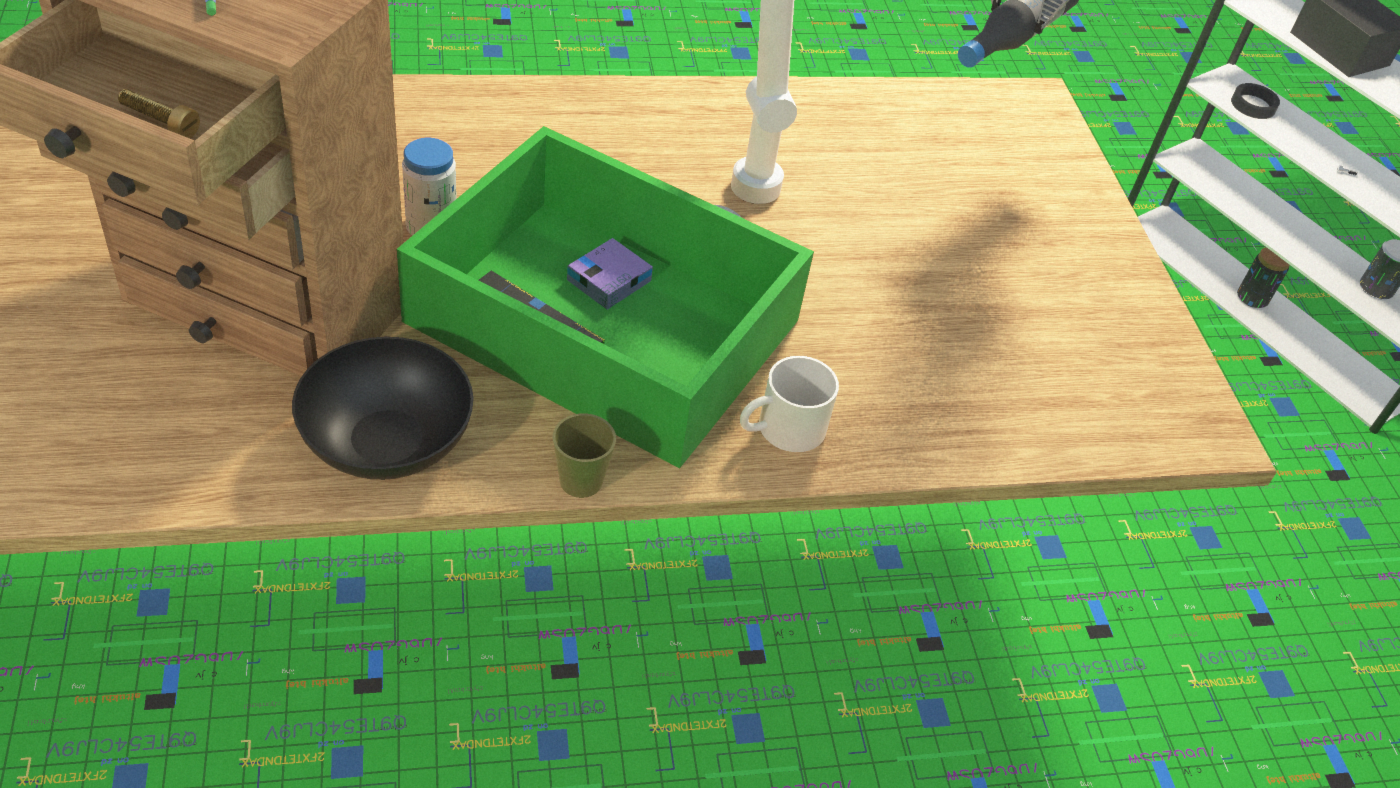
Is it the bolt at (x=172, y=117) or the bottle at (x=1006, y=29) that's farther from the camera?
The bottle
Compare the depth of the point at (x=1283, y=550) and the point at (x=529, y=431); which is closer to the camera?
The point at (x=529, y=431)
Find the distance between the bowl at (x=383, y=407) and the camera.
1.57m
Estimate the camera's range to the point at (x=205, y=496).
1.47m
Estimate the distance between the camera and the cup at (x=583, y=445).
1.53m
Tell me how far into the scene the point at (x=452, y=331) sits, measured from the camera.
1.63m
